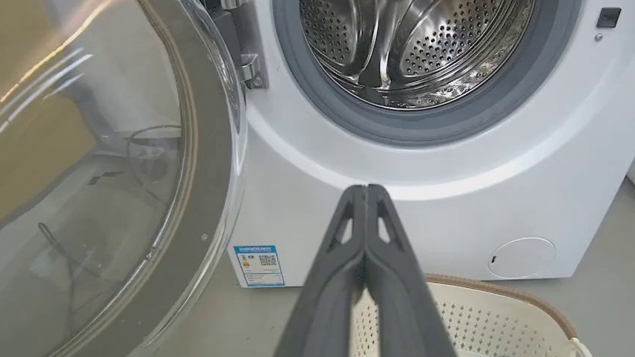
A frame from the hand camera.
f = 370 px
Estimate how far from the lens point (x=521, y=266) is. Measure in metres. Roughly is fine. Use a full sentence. In camera coordinates, point (x=521, y=266) has a depth of 0.59 m.
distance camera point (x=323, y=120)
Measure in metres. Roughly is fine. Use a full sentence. Relative to the camera, point (x=323, y=120) sits at a depth of 0.48 m.
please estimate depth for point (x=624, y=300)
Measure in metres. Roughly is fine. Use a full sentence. From the viewpoint of this photo, point (x=624, y=300) is 0.58 m away.
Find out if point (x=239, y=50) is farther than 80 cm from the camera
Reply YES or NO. NO
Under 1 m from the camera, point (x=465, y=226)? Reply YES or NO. YES
